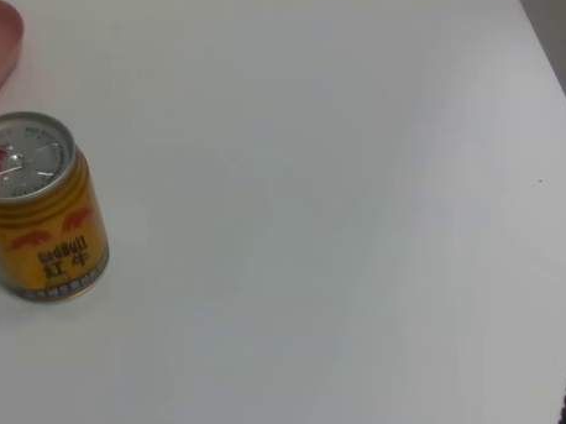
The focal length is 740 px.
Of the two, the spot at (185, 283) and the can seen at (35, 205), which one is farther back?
The spot at (185, 283).
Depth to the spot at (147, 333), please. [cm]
41.2 centimeters.
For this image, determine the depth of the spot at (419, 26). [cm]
59.2 centimeters.
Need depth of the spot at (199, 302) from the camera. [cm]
42.6 centimeters.
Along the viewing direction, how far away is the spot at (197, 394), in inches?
15.3 inches.
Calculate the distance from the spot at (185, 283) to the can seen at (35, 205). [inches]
4.2 inches.
